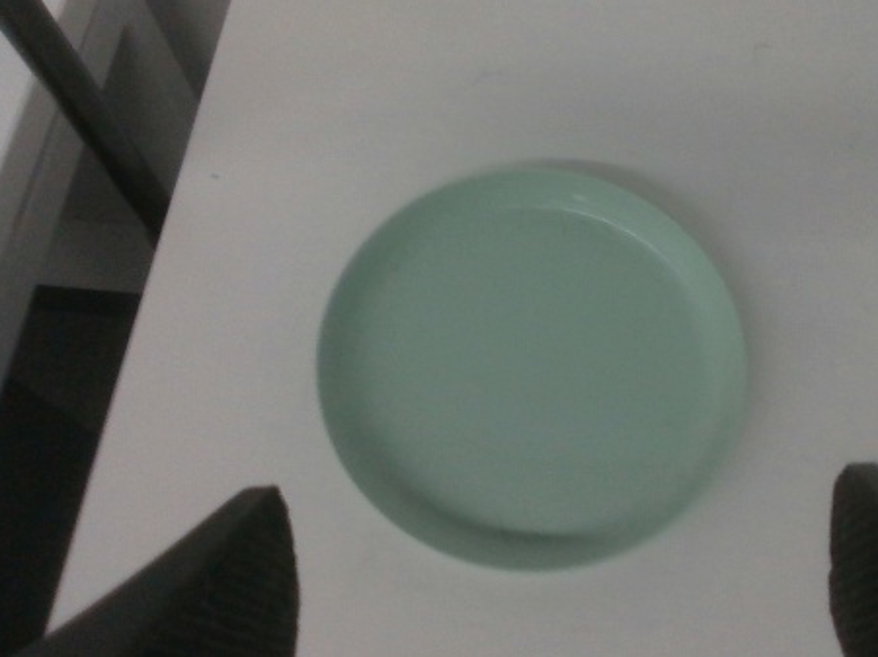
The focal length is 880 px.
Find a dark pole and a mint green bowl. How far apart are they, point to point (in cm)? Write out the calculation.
Dark pole: pixel (10, 6), depth ≈ 31.0 cm
Mint green bowl: pixel (531, 353), depth ≈ 38.8 cm
Gap in the image plane ≈ 22.0 cm
Depth gap = 38.8 − 31.0 = 7.8 cm
Straight-line distance = √(gap in the image plane² + depth gap²) = √(22.0² + 7.8²) = 23.3 cm
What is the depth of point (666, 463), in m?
0.37
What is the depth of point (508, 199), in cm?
41.6
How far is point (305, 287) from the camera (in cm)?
40.5
